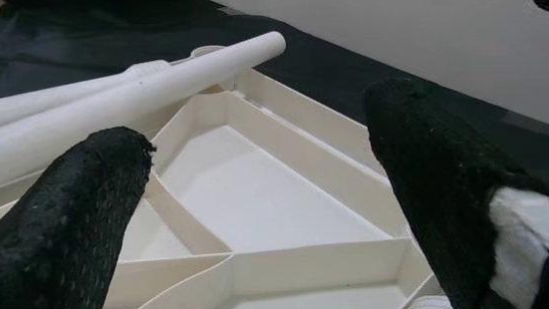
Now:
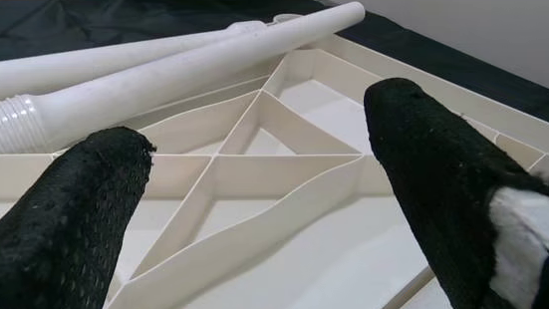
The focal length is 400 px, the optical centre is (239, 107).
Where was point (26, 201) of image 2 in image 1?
on the gripper
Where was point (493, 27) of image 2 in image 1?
[378, 26]
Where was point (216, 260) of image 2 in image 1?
hidden
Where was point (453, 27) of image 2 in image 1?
[345, 28]
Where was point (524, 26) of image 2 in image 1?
[403, 24]
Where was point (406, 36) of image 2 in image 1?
[303, 40]
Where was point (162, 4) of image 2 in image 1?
[57, 27]
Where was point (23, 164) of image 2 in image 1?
out of view
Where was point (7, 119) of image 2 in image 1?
out of view
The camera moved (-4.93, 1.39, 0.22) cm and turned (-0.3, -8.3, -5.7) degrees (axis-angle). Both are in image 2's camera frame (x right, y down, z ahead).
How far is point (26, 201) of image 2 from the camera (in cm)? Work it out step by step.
Same point in image 1: it moves with the camera, so can't triangulate
Depth ≈ 6.5 cm
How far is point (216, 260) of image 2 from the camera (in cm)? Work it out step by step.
Same point in image 1: hidden, so can't triangulate
Depth ≈ 19.7 cm
